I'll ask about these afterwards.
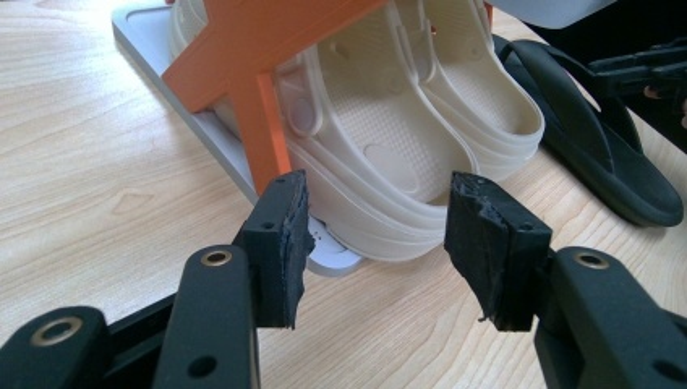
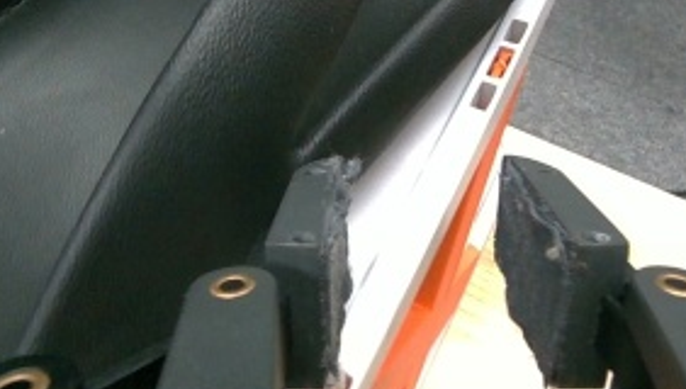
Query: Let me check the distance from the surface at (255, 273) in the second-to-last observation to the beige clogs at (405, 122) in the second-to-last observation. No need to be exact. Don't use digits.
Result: seventeen centimetres
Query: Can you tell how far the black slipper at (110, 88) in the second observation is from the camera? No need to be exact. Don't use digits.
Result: sixteen centimetres
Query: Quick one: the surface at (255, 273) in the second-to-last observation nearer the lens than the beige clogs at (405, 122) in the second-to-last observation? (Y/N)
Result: Y
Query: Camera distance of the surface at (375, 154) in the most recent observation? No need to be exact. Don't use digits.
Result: thirteen centimetres
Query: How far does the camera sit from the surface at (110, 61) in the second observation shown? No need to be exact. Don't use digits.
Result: seventeen centimetres
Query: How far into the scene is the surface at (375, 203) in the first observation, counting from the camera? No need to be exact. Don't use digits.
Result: eighteen centimetres
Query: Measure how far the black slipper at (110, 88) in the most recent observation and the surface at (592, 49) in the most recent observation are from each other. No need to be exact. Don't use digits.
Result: one hundred twenty-five centimetres
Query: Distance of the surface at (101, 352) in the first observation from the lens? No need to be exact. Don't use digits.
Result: six centimetres
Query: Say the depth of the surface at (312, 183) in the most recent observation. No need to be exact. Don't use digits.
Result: nine centimetres
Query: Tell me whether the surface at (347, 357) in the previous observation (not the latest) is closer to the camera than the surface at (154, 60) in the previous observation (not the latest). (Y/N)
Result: Y
